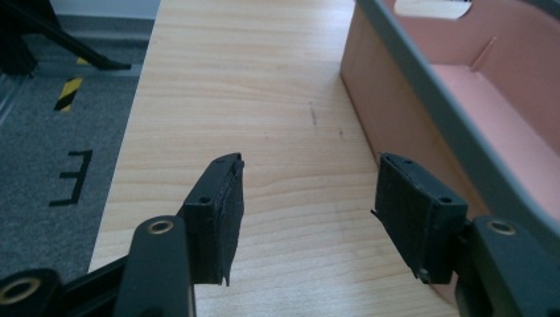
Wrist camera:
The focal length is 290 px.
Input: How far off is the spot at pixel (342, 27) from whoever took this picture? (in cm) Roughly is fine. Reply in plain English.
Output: Its depth is about 36 cm.
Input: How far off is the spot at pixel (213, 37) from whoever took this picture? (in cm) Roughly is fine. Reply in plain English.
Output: Roughly 31 cm.
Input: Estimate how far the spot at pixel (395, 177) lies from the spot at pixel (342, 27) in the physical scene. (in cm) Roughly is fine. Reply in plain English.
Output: 33 cm or so.
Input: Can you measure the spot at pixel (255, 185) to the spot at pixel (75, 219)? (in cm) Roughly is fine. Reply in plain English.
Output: It's about 80 cm.
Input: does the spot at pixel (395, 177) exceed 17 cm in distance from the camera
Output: no
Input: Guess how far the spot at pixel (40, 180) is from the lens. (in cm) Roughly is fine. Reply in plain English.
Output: The depth is 83 cm.
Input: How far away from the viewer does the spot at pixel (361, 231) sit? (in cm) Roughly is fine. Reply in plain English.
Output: It's about 19 cm away.
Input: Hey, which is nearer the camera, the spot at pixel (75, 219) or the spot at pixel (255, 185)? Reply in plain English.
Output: The spot at pixel (255, 185) is closer.
